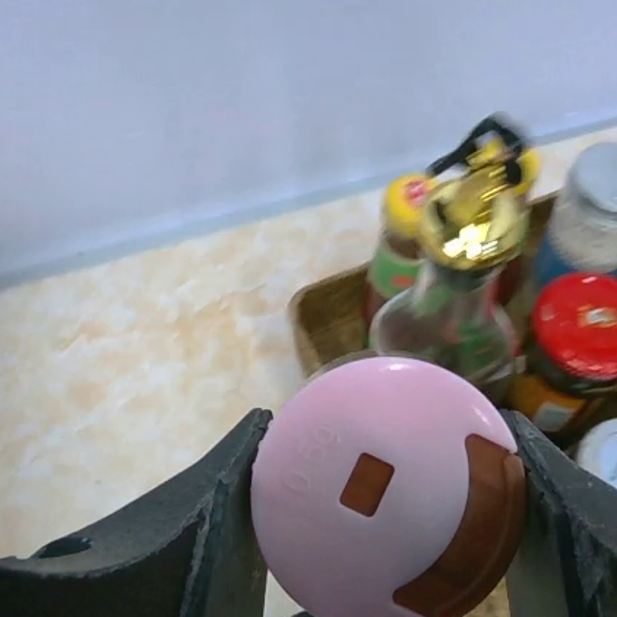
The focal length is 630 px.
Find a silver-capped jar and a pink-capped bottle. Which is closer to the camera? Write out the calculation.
Silver-capped jar: pixel (616, 182), depth ~ 37.6 cm
Pink-capped bottle: pixel (380, 483), depth ~ 10.5 cm
Comparison: 10.5 < 37.6
Closer: pink-capped bottle
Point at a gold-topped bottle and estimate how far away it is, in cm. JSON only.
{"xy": [477, 214], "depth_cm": 20.5}
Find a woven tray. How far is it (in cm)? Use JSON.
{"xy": [319, 312], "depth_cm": 46.5}
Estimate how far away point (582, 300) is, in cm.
34.9
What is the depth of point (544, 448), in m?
0.117
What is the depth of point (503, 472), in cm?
10.8
